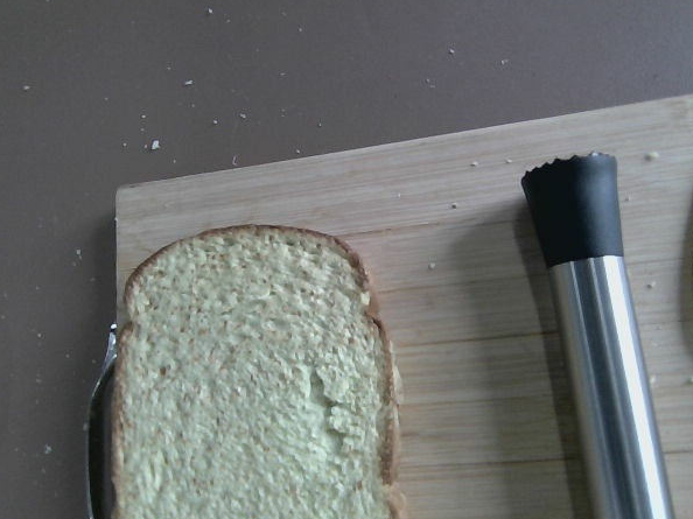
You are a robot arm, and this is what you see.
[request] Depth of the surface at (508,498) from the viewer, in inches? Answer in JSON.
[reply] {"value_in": 7.8}
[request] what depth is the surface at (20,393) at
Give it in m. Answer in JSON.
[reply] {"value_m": 0.260}
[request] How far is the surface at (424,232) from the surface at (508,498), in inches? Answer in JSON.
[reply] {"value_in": 4.2}
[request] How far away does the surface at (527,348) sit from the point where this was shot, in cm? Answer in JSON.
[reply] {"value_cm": 20.6}
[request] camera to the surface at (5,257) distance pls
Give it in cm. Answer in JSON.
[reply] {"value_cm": 27.7}
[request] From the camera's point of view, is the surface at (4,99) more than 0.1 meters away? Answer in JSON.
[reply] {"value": true}
